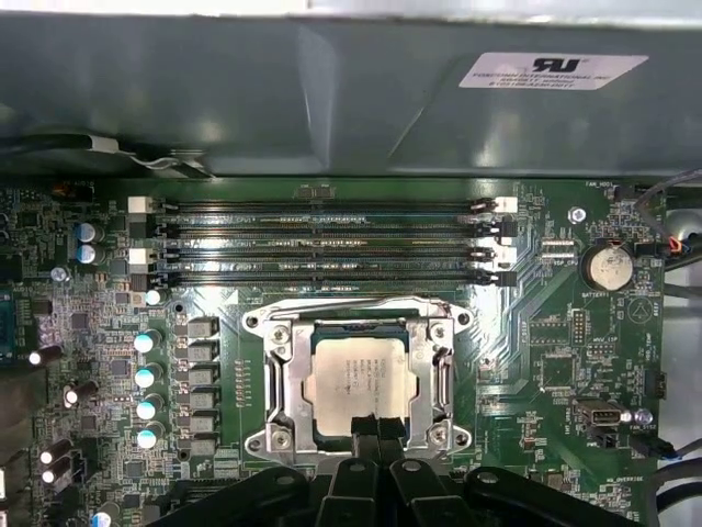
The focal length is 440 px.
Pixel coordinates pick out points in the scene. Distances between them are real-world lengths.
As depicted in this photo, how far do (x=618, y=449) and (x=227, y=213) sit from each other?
0.21 m

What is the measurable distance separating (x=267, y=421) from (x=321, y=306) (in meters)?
0.06

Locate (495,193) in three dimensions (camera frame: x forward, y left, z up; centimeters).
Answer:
(19.5, -6.5, 3.4)

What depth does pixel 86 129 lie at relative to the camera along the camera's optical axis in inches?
5.19

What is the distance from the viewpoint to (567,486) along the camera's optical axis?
204 mm

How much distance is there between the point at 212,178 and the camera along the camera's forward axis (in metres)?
0.19

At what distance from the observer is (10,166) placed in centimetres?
16.5

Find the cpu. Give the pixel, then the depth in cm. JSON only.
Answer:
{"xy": [362, 382], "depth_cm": 18.9}

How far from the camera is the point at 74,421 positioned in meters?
0.19

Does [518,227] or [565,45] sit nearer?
[565,45]

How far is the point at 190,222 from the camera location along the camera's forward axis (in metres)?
0.19

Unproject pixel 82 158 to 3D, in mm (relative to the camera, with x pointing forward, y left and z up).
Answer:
(159, 99, 41)

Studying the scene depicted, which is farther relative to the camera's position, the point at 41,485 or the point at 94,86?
the point at 41,485

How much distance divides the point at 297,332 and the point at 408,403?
0.06 meters

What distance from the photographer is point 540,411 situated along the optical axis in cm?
20.3

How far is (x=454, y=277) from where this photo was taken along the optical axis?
0.20 meters

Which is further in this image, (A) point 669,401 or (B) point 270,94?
(A) point 669,401

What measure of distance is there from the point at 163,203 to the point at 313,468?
0.441 feet
